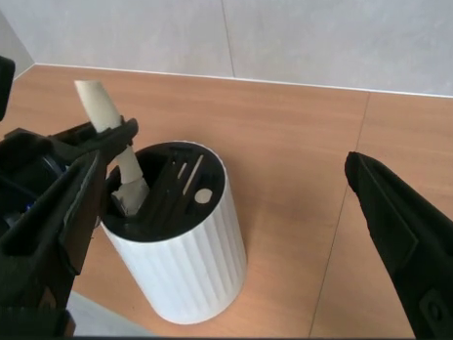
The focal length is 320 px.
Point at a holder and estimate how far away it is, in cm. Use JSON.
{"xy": [177, 248], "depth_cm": 32.6}
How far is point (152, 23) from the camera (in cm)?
74.4
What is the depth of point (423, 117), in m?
0.587
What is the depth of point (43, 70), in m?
1.058
